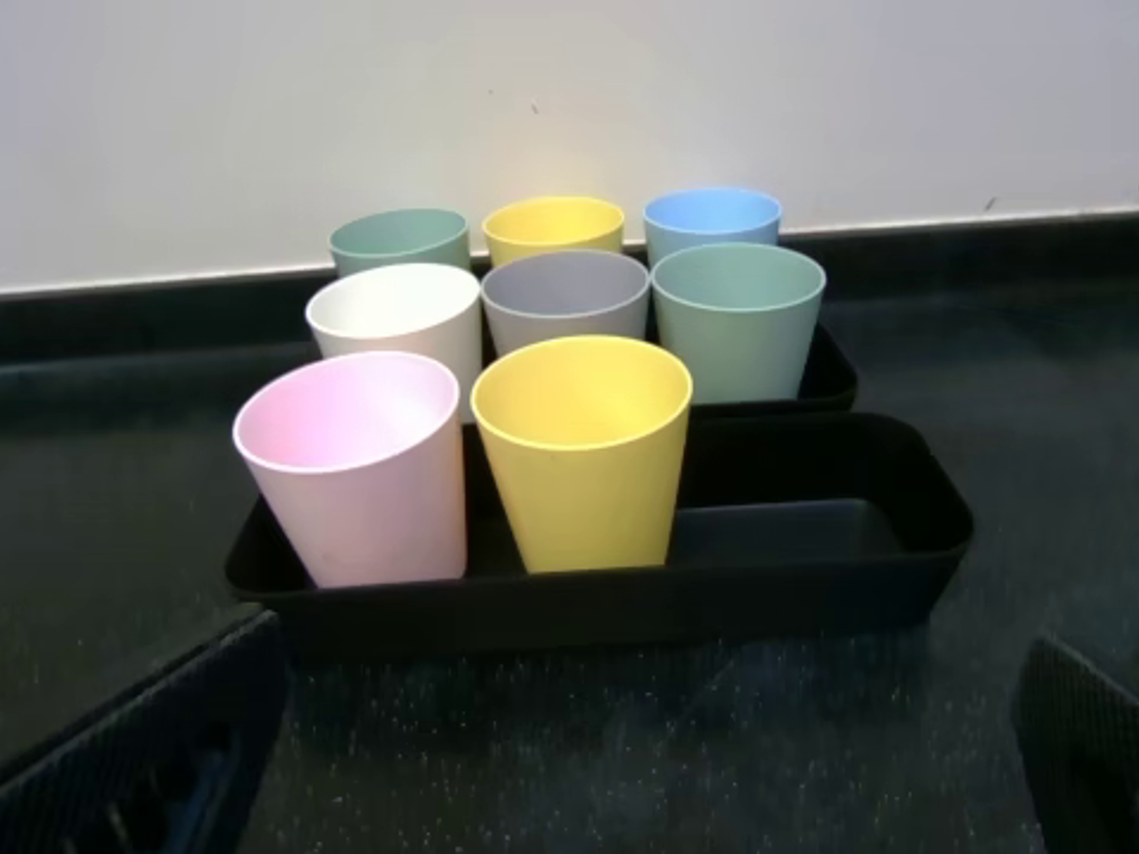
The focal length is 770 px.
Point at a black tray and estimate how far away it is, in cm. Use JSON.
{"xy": [824, 525], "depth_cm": 32.2}
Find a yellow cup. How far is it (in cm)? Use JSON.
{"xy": [582, 399], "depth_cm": 29.4}
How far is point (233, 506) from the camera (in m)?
0.358
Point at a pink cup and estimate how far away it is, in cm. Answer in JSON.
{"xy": [371, 406], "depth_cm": 29.1}
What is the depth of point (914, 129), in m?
0.458
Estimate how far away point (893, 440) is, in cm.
31.0
